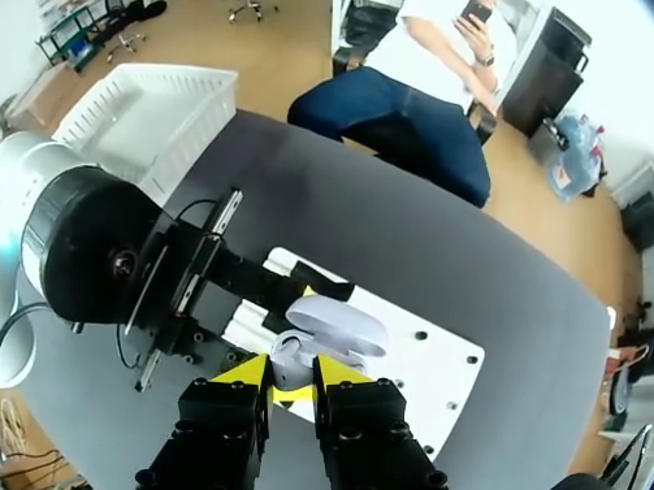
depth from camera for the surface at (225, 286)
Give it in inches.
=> Approx. 5.5 inches
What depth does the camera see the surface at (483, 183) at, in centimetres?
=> Approx. 68.9 centimetres
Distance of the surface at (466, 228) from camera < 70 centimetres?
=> Yes
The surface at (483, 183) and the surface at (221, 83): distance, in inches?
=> Approx. 27.5 inches
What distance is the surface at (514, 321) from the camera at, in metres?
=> Approx. 0.315 metres
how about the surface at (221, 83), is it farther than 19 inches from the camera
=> No
